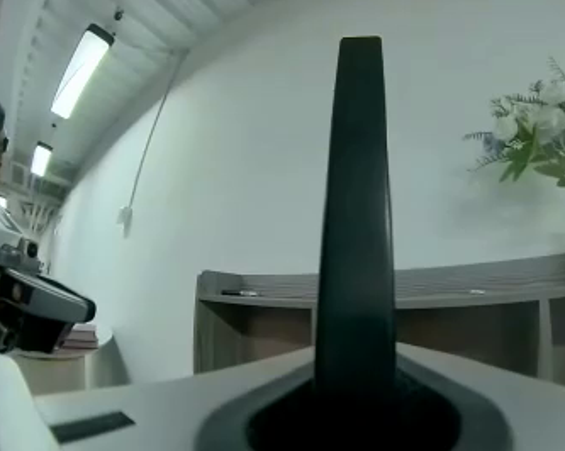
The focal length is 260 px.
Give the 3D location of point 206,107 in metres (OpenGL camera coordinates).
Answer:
(-0.376, 0.539, -1.164)

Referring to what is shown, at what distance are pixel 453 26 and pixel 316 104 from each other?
1.493 feet

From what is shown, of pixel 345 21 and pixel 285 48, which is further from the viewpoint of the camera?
pixel 285 48

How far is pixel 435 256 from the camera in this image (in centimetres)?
39.4

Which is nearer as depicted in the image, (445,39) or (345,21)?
(445,39)

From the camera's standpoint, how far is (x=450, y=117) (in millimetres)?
428

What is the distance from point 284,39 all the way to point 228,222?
79.9 cm

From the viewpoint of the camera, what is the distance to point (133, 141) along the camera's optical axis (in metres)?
1.81

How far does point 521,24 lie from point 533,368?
774 millimetres

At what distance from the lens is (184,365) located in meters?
0.79

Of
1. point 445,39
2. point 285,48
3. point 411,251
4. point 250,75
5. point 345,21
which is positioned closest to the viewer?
point 411,251

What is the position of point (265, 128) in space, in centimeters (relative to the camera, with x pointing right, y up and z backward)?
(-6.4, 31.2, -81.4)

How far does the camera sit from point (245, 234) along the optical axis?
728 mm

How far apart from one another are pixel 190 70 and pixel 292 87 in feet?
3.68

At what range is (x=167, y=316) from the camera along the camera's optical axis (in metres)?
0.90

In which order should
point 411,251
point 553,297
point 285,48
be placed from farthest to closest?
point 285,48 > point 411,251 > point 553,297

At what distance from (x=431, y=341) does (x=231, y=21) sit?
2000mm

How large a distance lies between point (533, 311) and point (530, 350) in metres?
0.07

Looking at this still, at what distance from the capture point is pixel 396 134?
0.50 meters

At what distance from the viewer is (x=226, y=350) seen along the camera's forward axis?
0.60m

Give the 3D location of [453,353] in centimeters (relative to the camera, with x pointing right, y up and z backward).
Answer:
(26.8, -22.1, -33.5)

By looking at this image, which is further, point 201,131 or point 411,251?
point 201,131

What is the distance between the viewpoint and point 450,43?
465mm
